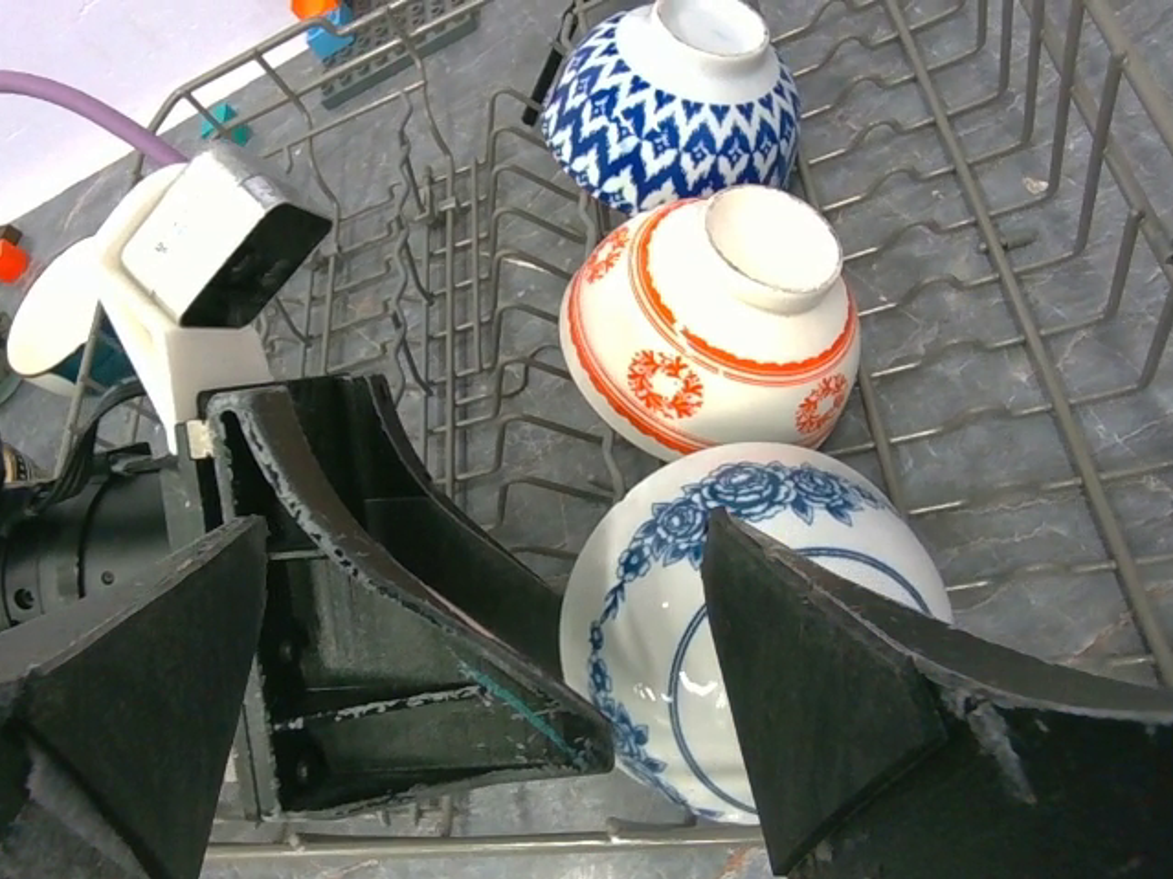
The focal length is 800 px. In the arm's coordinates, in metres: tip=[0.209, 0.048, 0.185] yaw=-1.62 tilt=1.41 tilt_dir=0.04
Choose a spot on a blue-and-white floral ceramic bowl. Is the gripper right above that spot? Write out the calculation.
Blue-and-white floral ceramic bowl: pixel (670, 109)
Spot straight below the gripper: (721, 694)
Gap right in the picture ~ 0.030 m (as if seen from straight overhead; perspective puts the point's pixel left of the landing spot)
Gap up in the picture ~ 0.203 m
Picture right, in the arm's axes = (cos(yaw), sin(yaw)) = (cos(-1.62), sin(-1.62)) = (-0.049, -0.999)
Picture up, in the arm's axes = (-sin(yaw), cos(yaw)) = (0.999, -0.049)
Move = gap right * picture right + gap up * picture up = 0.030 * (-0.049, -0.999) + 0.203 * (0.999, -0.049) = (0.201, -0.040) m
Target = tip + move = (0.209, 0.048) + (0.201, -0.040) = (0.410, 0.008) m
Distance to move = sqrt(0.201**2 + (-0.040)**2) = 0.205 m
Lined up (within 0.02 m)? 0.205 >= 0.02, so no
